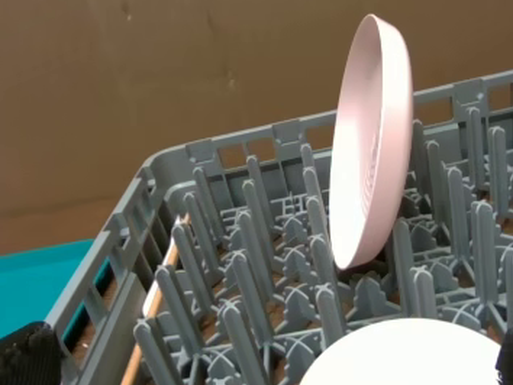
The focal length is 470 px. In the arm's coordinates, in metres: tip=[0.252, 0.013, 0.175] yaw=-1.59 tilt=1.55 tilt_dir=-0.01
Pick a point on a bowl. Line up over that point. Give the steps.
Bowl: at (402, 381)
Where the gripper would land: below the image
Error right in the image ~ 0.029 m
Error up in the image ~ 0.064 m
Image right, in the arm's axes = (cos(yaw), sin(yaw)) = (cos(-1.59), sin(-1.59)) = (-0.019, -1.000)
Image up, in the arm's axes = (-sin(yaw), cos(yaw)) = (1.000, -0.019)
Move = error right * image right + error up * image up = 0.029 * (-0.019, -1.000) + 0.064 * (1.000, -0.019) = (0.063, -0.030) m
Goal = tip + move = (0.252, 0.013) + (0.063, -0.030) = (0.315, -0.017) m
Distance to move = sqrt(0.063**2 + (-0.030)**2) = 0.070 m
Lined up before the move (within 0.02 m)? 0.070 >= 0.02, so no
